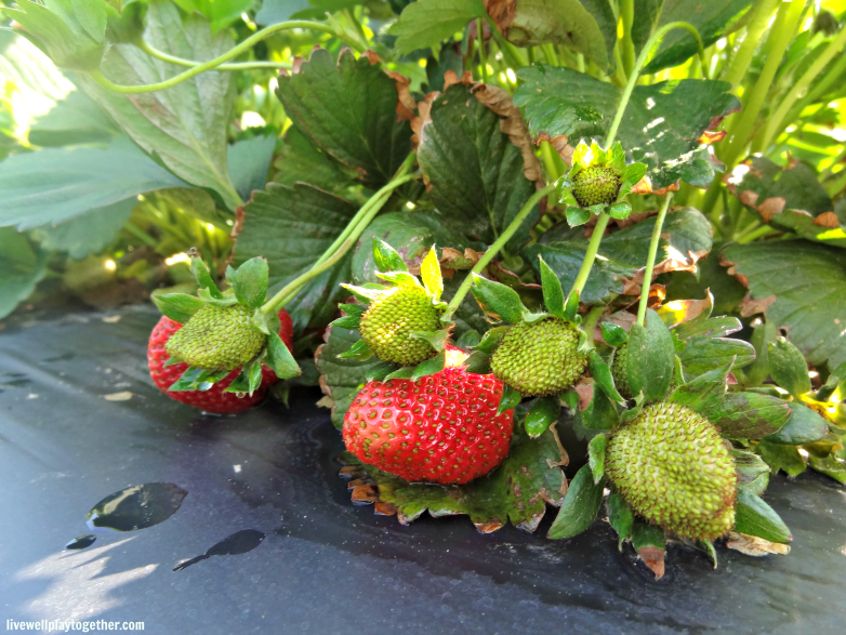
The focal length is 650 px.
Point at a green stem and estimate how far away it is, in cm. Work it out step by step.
Location: (210, 63)
Edges: (102, 87), (327, 24)
Apparent size = √((327 − 102)² + (87 − 24)²) = 234 px
True size ≈ 6.4 cm
Depth = focal length × true size / apparent size = 650 × 6.4 / 234 = 17.8 cm
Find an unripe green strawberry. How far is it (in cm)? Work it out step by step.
Location: (674, 471)
Edges: (631, 423), (728, 529)
Apparent size = √((728 − 631)² + (529 − 423)²) = 144 px
True size ≈ 2.6 cm
Depth = focal length × true size / apparent size = 650 × 2.6 / 144 = 11.7 cm
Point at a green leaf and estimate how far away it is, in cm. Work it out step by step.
Location: (644, 118)
Edges: (516, 92), (715, 124)
Apparent size = √((715 − 516)² + (124 − 92)²) = 202 px
True size ≈ 5.1 cm
Depth = focal length × true size / apparent size = 650 × 5.1 / 202 = 16.4 cm
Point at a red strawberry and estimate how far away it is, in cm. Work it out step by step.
Location: (432, 426)
Edges: (345, 428), (512, 424)
Apparent size = √((512 − 345)² + (428 − 424)²) = 167 px
True size ≈ 3.7 cm
Depth = focal length × true size / apparent size = 650 × 3.7 / 167 = 14.4 cm
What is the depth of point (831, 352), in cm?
16.8
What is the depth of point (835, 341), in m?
0.17
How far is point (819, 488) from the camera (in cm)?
15.7
